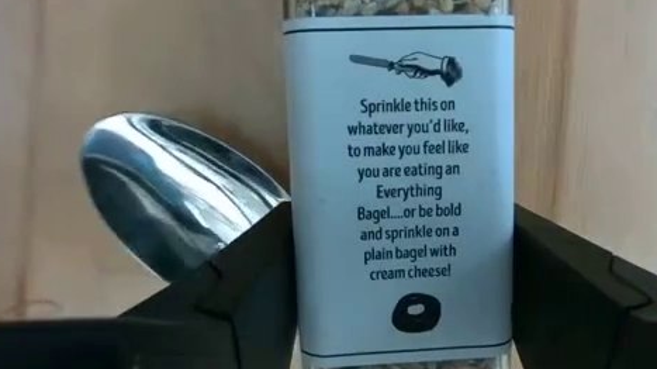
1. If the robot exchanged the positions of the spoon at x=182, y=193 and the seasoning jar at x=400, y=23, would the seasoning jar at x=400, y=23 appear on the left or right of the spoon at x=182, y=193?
left
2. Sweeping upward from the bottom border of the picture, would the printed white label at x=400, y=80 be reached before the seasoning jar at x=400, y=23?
yes
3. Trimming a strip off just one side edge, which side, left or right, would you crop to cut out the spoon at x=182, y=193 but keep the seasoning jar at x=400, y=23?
left
